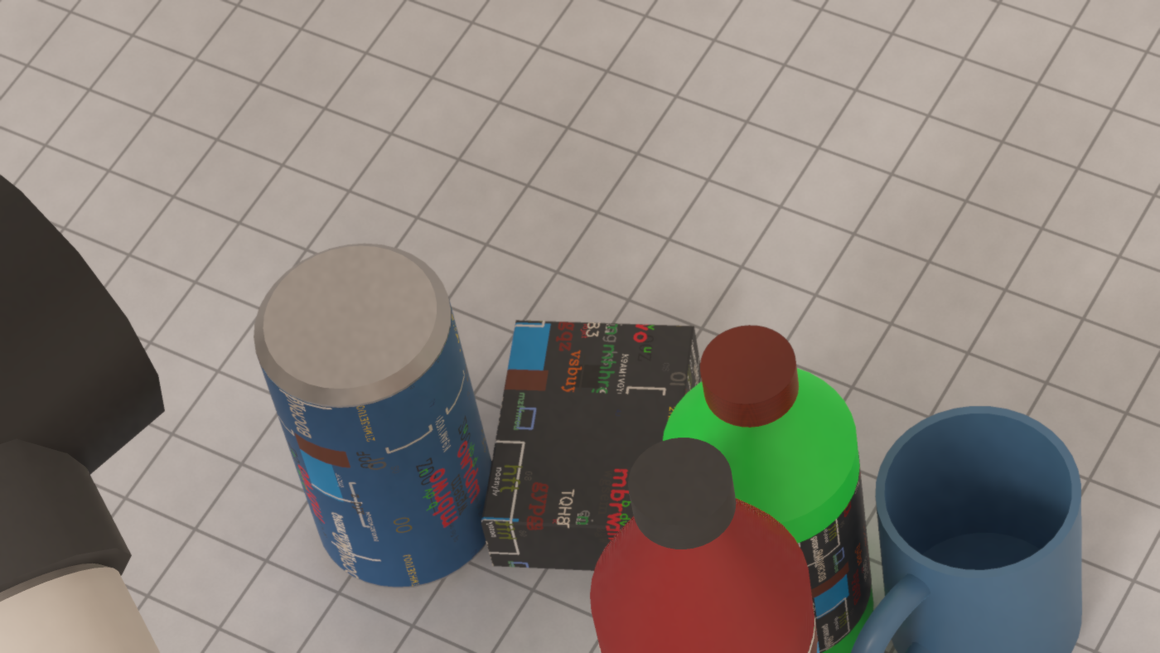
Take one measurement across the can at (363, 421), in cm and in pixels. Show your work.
True span ≈ 6.4 cm
Edges: (289, 447), (471, 384)
Span in pixels = √((471 - 289)² + (447 - 384)²) = 193 px
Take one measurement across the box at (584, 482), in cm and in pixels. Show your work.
True span ≈ 9.1 cm
Edges: (570, 569), (612, 323)
Span in pixels = √((612 - 570)² + (569 - 323)²) = 250 px
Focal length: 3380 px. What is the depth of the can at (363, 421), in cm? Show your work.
Depth = focal length × true span / span in pixels = 3380 × 6.4 / 193 = 112.1 cm
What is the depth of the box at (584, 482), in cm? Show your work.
Depth = focal length × true span / span in pixels = 3380 × 9.1 / 250 = 123.0 cm
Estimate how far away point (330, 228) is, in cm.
129.1
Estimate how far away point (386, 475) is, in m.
1.129
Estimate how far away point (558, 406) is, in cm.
119.2
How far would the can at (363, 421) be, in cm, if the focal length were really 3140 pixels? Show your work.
Depth = focal length × true span / span in pixels = 3140 × 6.4 / 193 = 104.1 cm
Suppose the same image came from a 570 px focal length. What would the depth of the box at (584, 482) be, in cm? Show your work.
Depth = focal length × true span / span in pixels = 570 × 9.1 / 250 = 20.7 cm
